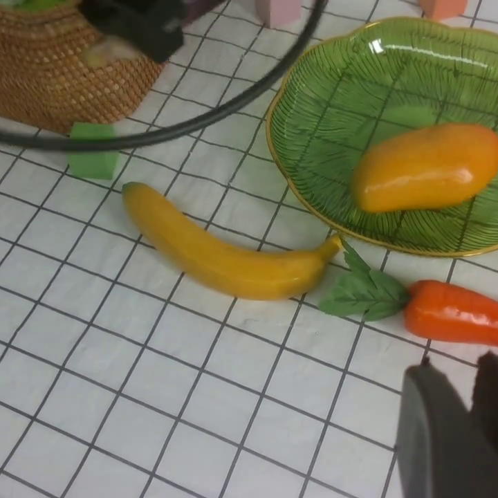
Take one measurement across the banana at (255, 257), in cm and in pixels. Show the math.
Physical size ≈ 15.6 cm
Endpoints: (136, 225), (323, 276)
Apparent size = √((323 - 136)² + (276 - 225)²) = 194 px
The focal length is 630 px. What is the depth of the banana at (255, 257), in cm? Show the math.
Distance = focal length × physical size / apparent size = 630 × 15.6 / 194 = 50.7 cm
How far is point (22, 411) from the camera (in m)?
0.454
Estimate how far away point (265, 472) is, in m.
0.421
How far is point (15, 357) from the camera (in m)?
0.477
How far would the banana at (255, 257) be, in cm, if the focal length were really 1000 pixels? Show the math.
Distance = focal length × physical size / apparent size = 1000 × 15.6 / 194 = 80.4 cm
